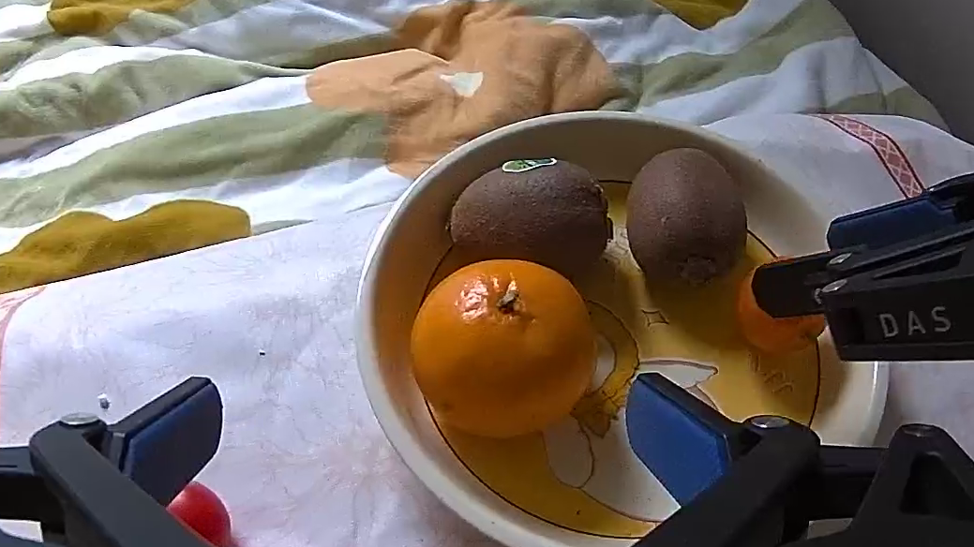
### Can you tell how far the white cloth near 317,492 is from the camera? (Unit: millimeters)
236 millimeters

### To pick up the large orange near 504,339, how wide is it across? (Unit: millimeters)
59 millimeters

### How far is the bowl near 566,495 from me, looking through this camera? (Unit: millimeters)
223 millimeters

